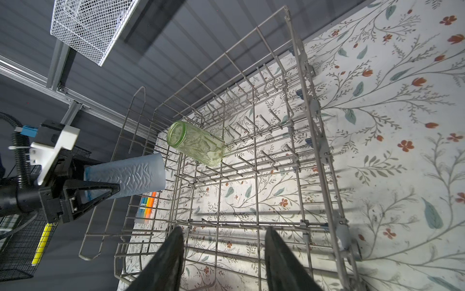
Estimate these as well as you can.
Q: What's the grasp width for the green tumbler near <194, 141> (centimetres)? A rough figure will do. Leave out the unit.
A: 7
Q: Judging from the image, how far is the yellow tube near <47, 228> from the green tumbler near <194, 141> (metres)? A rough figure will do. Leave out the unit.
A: 0.54
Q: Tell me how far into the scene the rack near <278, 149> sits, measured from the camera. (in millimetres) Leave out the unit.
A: 392
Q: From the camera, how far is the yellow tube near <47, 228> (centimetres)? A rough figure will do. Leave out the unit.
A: 49
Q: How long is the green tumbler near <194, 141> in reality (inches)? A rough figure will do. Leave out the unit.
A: 6
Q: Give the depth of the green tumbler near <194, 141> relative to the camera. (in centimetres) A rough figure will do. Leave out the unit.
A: 37
